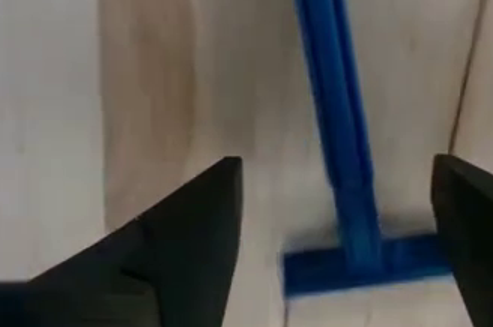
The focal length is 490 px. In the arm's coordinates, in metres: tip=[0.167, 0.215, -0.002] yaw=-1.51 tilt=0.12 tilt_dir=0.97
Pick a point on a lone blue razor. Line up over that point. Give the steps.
Lone blue razor: at (326, 89)
Going straight down, the gripper lands at: (349, 185)
Gap right in the image ~ -0.006 m
Gap up in the image ~ 0.023 m
Image right, in the arm's axes = (cos(yaw), sin(yaw)) = (cos(-1.51), sin(-1.51)) = (0.061, -0.998)
Image up, in the arm's axes = (-sin(yaw), cos(yaw)) = (0.998, 0.061)
Move = gap right * image right + gap up * image up = -0.006 * (0.061, -0.998) + 0.023 * (0.998, 0.061) = (0.023, 0.007) m
Goal = tip + move = (0.167, 0.215) + (0.023, 0.007) = (0.190, 0.222) m
Length of the move = sqrt(0.023**2 + 0.007**2) = 0.024 m
Already lined up (within 0.02 m)? 0.024 >= 0.02, so no
